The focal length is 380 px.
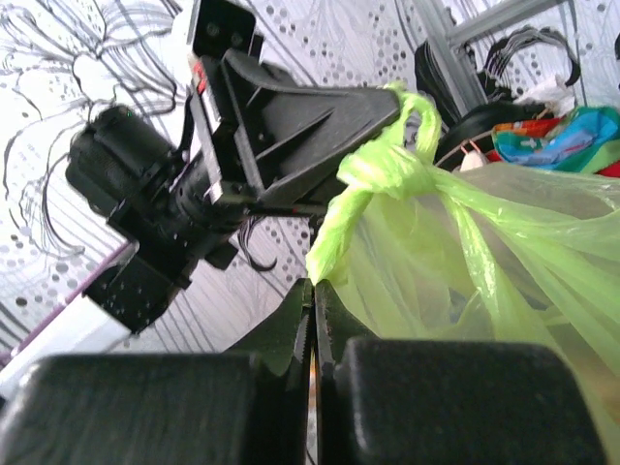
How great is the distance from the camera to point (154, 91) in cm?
64.9

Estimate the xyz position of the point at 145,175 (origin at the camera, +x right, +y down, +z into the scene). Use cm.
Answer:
(-11.8, -4.4, 26.6)

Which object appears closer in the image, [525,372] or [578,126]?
[525,372]

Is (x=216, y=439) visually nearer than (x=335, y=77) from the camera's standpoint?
Yes

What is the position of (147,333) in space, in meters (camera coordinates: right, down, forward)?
(-0.311, 0.182, 0.711)

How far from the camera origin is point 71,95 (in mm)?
606

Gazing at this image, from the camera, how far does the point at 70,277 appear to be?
2.112 feet

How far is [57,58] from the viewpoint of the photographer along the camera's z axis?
23.33 inches

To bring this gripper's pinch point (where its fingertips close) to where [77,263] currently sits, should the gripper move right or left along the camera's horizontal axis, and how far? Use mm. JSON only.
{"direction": "left", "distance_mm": 404}

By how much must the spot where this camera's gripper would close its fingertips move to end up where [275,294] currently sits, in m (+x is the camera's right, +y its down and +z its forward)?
(-0.075, 0.100, 0.644)

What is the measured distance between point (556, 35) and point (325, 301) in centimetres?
76.9

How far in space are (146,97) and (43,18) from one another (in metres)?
0.178

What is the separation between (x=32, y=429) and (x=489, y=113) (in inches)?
31.86

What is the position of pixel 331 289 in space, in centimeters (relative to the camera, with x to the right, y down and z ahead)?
(0.7, 1.7, 12.6)

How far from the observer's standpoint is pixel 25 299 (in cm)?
62.3

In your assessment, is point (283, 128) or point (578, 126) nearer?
point (283, 128)

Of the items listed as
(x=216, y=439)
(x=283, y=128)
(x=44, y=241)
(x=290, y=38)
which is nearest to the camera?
(x=216, y=439)

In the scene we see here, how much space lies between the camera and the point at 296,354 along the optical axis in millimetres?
76

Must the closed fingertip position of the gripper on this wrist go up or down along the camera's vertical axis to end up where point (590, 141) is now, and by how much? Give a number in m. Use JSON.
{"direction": "up", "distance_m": 0.178}

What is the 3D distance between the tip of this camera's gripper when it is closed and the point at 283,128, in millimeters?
92

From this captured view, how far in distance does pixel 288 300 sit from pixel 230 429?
0.276 ft

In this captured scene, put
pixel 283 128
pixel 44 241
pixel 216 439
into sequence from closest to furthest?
1. pixel 216 439
2. pixel 283 128
3. pixel 44 241

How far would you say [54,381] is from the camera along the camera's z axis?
3.3 centimetres

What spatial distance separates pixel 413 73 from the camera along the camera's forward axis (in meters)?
0.827

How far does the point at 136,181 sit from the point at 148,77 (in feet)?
1.541

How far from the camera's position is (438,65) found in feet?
2.783
